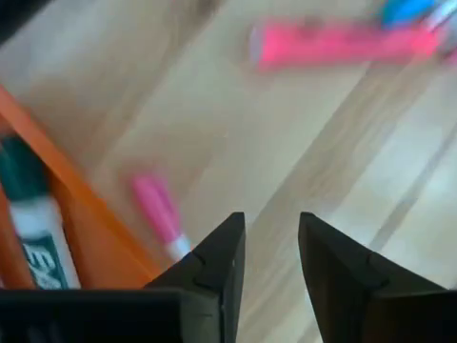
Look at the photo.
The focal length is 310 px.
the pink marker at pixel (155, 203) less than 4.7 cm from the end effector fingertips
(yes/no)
No
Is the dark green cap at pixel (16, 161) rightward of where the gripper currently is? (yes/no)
No
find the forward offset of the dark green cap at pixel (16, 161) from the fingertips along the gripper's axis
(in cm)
Around 1.8 cm to go.
